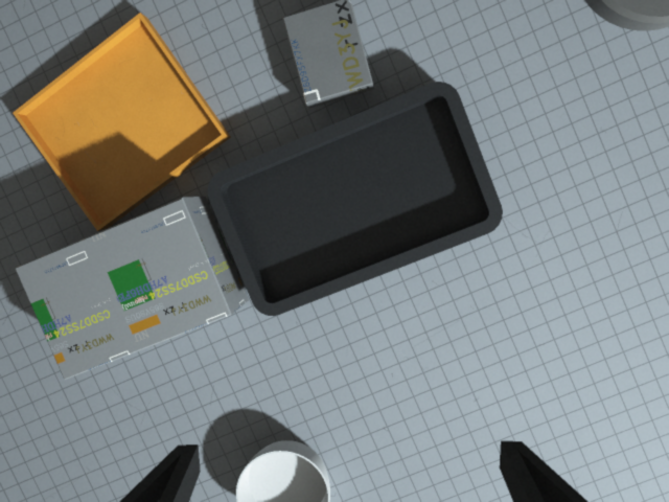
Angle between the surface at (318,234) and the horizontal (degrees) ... 0
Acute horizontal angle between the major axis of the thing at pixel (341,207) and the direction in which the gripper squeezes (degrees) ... 21
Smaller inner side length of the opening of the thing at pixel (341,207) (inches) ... 3
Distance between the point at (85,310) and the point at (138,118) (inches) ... 5
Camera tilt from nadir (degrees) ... 7
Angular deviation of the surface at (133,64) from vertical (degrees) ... 90
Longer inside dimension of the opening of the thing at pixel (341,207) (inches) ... 6
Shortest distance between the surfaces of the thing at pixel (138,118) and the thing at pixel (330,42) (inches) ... 2
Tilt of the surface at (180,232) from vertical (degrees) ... 90
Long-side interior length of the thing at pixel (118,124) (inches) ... 4
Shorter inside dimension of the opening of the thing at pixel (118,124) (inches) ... 3
